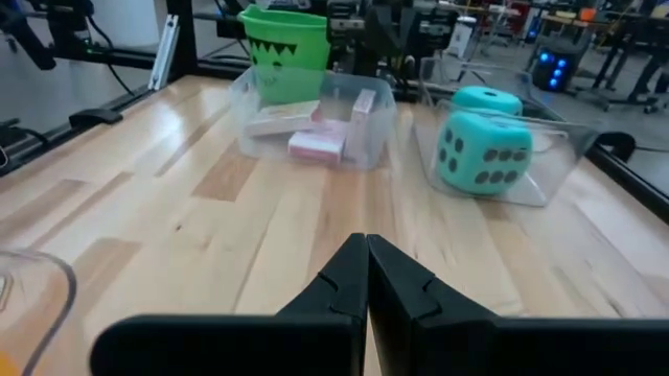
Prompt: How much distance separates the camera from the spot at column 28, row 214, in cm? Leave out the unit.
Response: 30.1

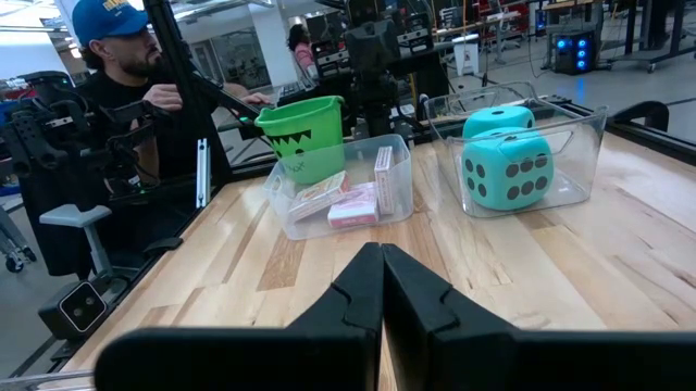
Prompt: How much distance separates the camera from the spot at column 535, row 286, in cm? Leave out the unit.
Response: 31.7

